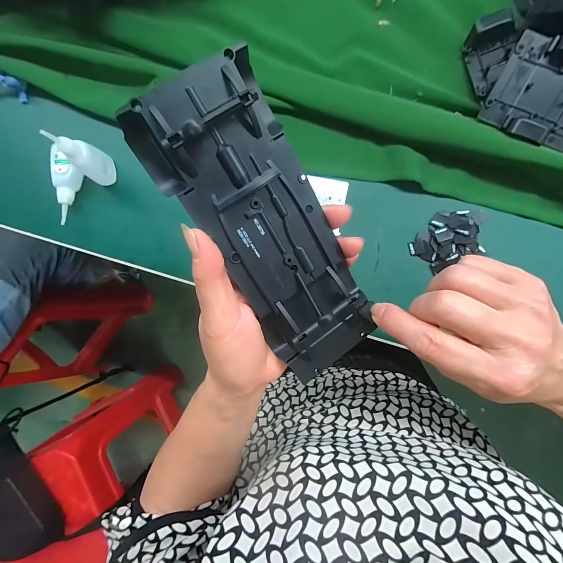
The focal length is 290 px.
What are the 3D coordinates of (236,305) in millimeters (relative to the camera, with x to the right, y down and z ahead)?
(-26, 14, 172)

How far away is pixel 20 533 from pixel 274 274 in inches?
30.82

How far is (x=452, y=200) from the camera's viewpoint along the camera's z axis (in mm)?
298

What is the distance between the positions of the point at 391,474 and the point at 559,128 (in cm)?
33.4

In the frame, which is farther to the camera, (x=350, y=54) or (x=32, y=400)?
(x=32, y=400)

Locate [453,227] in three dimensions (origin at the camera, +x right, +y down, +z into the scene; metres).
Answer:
(0.171, -0.054, 0.291)

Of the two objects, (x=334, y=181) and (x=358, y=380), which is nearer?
(x=334, y=181)

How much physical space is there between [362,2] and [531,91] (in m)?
0.198

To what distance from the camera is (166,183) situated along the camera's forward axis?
164 millimetres

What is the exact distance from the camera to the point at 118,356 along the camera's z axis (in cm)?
102.6

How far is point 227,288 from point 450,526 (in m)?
0.196

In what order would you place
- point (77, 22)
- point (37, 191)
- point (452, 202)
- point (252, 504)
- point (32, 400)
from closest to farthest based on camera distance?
point (252, 504)
point (452, 202)
point (77, 22)
point (37, 191)
point (32, 400)

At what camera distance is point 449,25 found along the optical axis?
0.304 m

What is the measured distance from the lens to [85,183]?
0.338 metres

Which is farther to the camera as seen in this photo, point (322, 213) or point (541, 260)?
point (541, 260)

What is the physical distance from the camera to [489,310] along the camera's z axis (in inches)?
6.08

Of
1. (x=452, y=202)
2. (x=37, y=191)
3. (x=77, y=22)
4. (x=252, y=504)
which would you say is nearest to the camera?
(x=252, y=504)

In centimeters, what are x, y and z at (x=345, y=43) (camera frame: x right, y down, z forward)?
(6.9, -25.9, 31.8)

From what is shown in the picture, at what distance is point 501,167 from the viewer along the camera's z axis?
0.944 feet

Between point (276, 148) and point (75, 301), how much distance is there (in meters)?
0.943

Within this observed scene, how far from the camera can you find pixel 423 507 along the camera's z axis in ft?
0.613

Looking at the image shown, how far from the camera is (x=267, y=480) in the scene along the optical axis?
0.712ft

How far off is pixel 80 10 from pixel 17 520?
2.767ft
